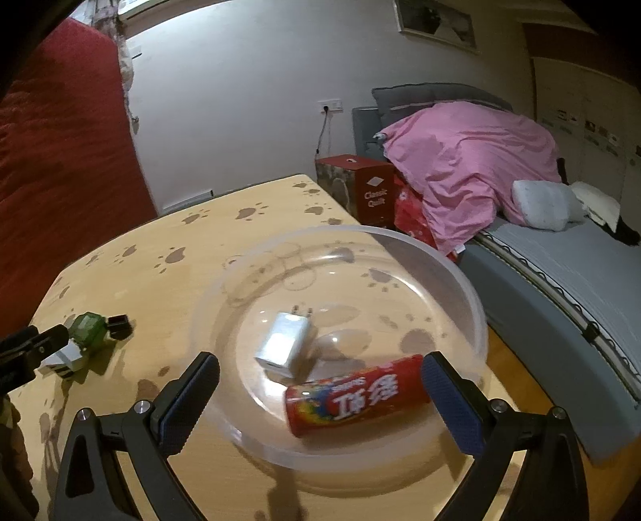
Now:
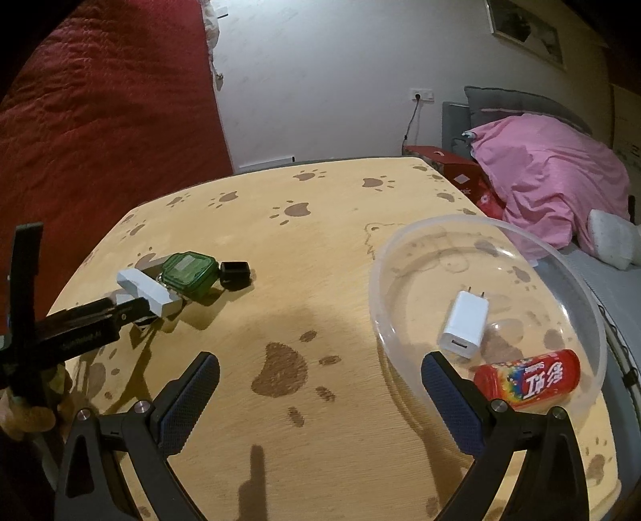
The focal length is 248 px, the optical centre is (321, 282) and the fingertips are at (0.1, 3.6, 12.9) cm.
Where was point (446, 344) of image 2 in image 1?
[265, 366]
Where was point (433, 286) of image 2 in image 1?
[268, 310]
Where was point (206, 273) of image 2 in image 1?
[96, 329]
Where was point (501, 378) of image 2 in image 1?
[298, 400]
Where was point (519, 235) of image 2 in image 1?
[377, 235]
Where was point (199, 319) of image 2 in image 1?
[100, 366]
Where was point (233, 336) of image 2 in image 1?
[116, 378]
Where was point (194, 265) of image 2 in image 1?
[89, 323]
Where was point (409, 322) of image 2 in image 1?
[237, 350]
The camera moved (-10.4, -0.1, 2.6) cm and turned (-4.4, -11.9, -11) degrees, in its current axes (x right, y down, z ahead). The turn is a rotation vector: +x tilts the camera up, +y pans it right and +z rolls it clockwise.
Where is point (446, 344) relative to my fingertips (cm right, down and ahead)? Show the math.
In image 1: (265, 366)
Lens distortion: too large to triangulate
Estimated depth ≈ 15.7 cm
Right of the camera ≈ 8.9 cm
Down from the camera ≈ 4.4 cm
Offset = (right, down, depth) − fingertips = (8.9, 4.4, 15.7) − (0.1, 3.6, 12.9) = (8.8, 0.8, 2.8) cm
If I closed now, would that point be between the fingertips? no
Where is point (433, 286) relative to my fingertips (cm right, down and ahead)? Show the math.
In image 1: (268, 310)
Lens distortion: too large to triangulate
Estimated depth ≈ 21.0 cm
Right of the camera ≈ 10.2 cm
Down from the camera ≈ 0.4 cm
Offset = (right, down, depth) − fingertips = (10.2, 0.4, 21.0) − (0.1, 3.6, 12.9) = (10.1, -3.2, 8.1) cm
If I closed now, would that point be between the fingertips? no
